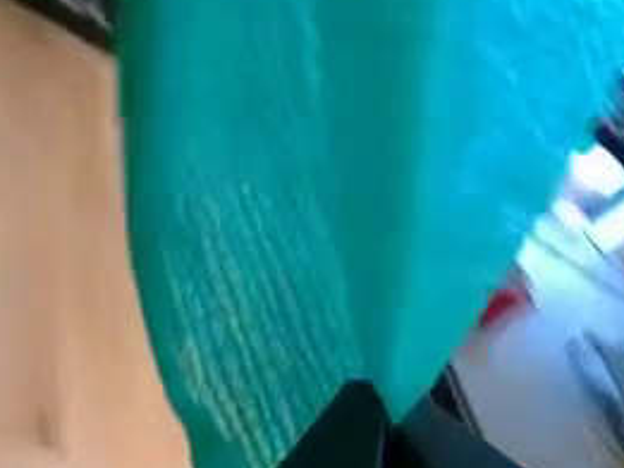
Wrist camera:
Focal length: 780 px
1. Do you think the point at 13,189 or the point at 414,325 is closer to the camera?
It looks like the point at 414,325 is nearer.
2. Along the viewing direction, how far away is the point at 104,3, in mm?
It's roughly 563 mm from the lens.
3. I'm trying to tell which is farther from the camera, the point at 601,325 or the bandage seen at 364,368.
Looks like the point at 601,325.
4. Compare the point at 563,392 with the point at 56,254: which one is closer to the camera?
The nearer one is the point at 56,254.
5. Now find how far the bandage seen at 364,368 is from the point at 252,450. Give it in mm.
Best guess: 22 mm.
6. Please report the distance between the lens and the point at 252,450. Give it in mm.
118 mm, roughly.
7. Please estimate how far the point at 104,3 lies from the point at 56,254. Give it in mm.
roughly 238 mm
